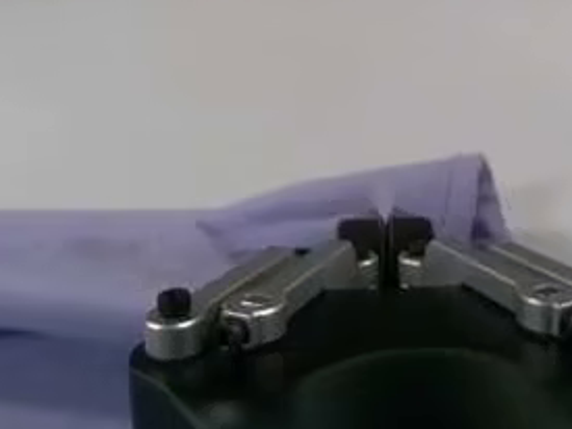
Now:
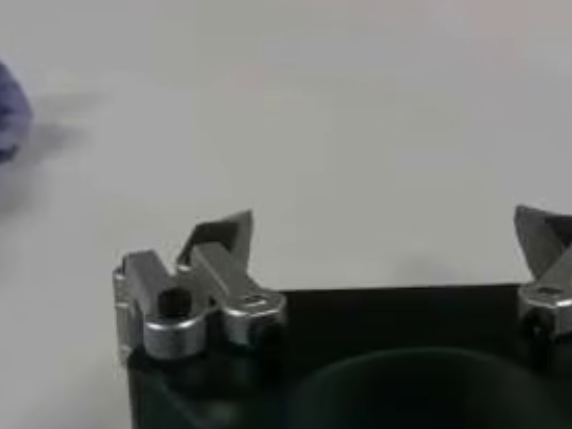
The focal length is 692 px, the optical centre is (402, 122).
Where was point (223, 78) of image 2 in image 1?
[224, 128]
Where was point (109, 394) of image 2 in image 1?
out of view
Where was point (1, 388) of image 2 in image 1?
out of view
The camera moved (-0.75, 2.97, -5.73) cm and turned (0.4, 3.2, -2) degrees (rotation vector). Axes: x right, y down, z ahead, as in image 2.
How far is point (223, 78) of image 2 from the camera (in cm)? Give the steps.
Same point in image 1: (224, 128)
Lens distortion: small
With the camera's turn undone = (224, 128) rotated by (-0.4, -3.2, 2) degrees = (182, 126)
Parallax in y = 126 - 78 = 48 px
Pixels from centre = 126 - 122 = 4 px
Depth = (focal length × move down - pixels from centre × move ahead) / parallax = (692 × 2.97 - 4 × (-5.73)) / 48 = (2055.24 - (-22.92)) / 48 = 2078.16 / 48 = 43.3 cm
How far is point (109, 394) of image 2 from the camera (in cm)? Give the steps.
Same point in image 1: out of view, so can't triangulate
Estimated depth ≈ 24.5 cm
